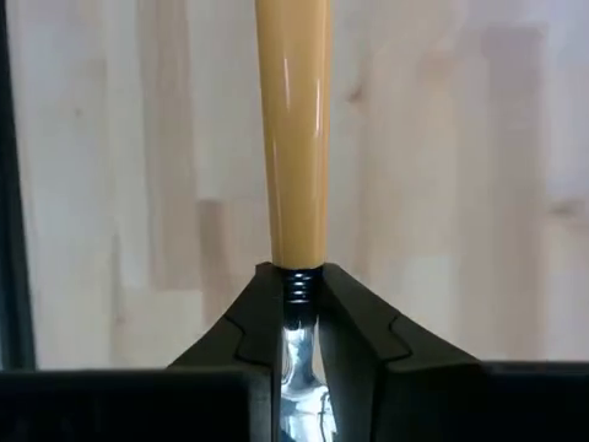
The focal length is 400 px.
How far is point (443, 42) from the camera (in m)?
0.193
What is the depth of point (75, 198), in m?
0.210
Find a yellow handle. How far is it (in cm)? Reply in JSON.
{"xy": [293, 20], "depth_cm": 8.7}
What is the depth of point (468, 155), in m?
0.196
